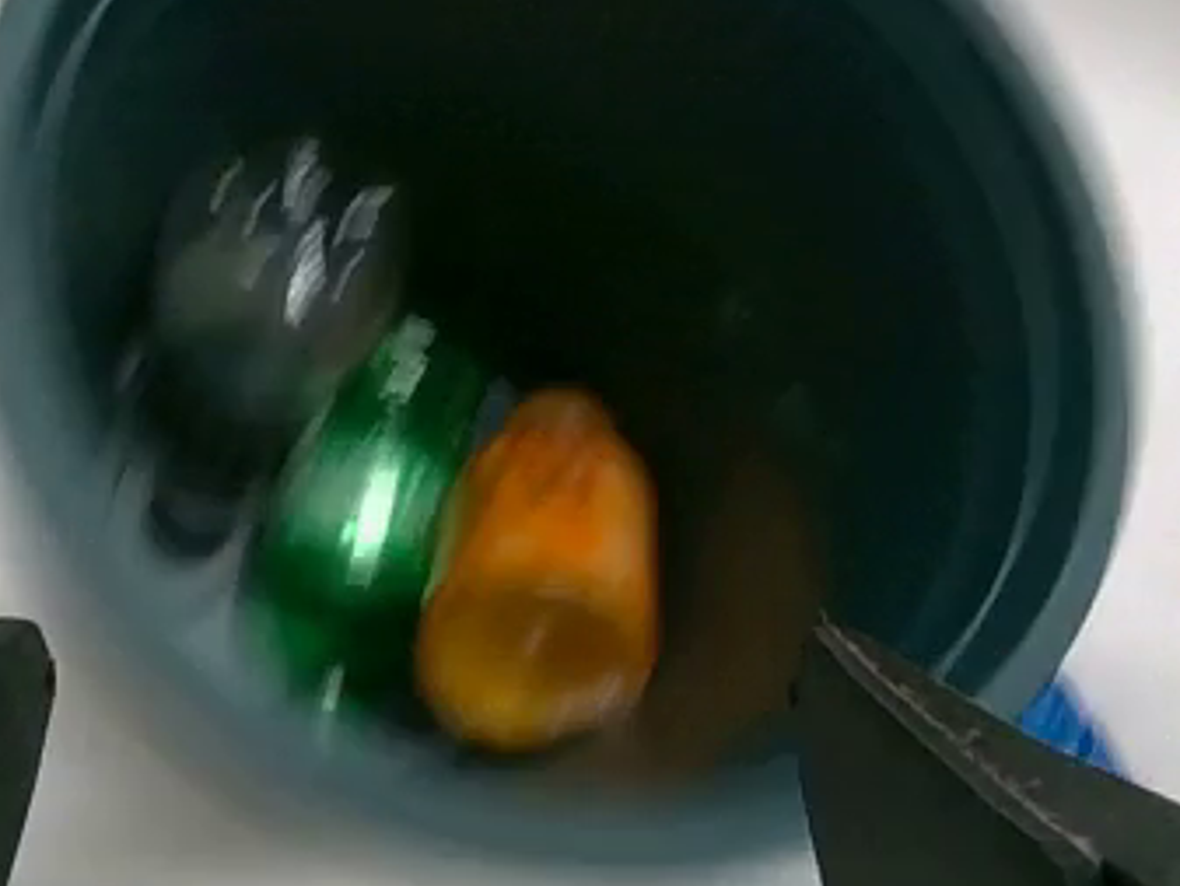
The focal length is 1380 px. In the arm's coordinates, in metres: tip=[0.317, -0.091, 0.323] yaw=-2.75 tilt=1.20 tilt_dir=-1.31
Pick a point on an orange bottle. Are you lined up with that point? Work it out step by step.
Orange bottle: at (540, 635)
Spot straight below the gripper: (289, 734)
Gap right in the picture: about 0.088 m
Gap up in the picture: about 0.044 m
Picture right, in the arm's axes = (cos(yaw), sin(yaw)) = (cos(-2.75), sin(-2.75)) = (-0.924, -0.382)
Picture up, in the arm's axes = (-sin(yaw), cos(yaw)) = (0.382, -0.924)
Move = gap right * picture right + gap up * picture up = 0.088 * (-0.924, -0.382) + 0.044 * (0.382, -0.924) = (-0.065, -0.074) m
Target = tip + move = (0.317, -0.091) + (-0.065, -0.074) = (0.252, -0.165) m
Length of the move = sqrt((-0.065)^2 + (-0.074)^2) = 0.098 m
Lined up (within 0.02 m)? 0.098 >= 0.02, so no
